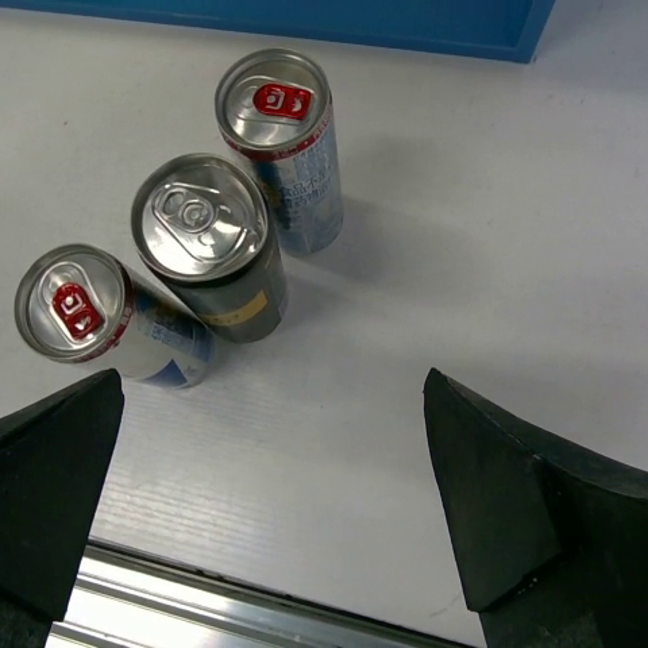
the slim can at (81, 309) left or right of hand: Left
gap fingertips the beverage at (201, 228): 3.3 in
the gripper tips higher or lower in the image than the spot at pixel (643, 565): Higher
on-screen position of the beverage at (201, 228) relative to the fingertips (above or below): Above
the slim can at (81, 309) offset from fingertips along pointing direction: 2.6 in
